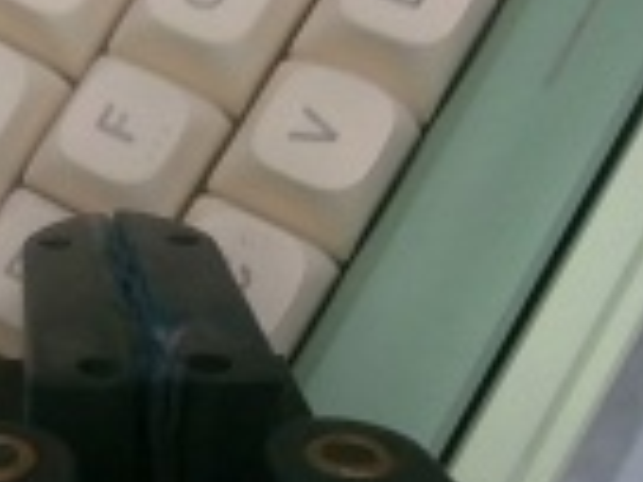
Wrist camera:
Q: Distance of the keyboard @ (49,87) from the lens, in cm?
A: ~11.6 cm
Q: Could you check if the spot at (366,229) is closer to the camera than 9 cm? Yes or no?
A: No
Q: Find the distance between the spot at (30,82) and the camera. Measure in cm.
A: ~11.5 cm
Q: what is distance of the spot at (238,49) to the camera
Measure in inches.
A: ~4.7 in
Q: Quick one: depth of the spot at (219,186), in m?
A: ~0.115 m
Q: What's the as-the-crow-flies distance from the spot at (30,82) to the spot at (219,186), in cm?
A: ~2.4 cm
